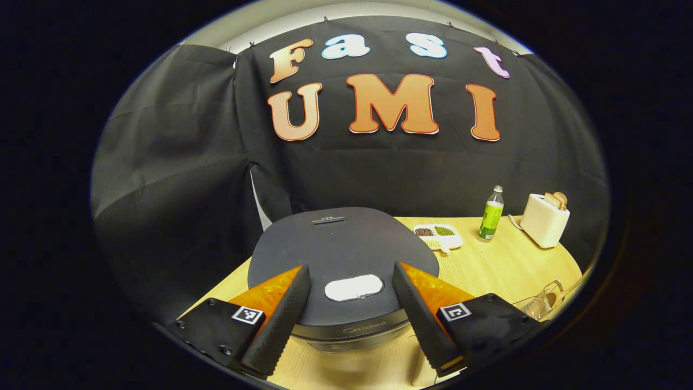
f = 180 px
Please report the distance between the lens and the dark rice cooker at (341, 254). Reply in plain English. The camera is 18.6 centimetres from the dark rice cooker at (341, 254).
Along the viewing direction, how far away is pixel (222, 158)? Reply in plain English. About 71.7 centimetres from the camera.
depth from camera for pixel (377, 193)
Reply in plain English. I'd say 75.2 centimetres.
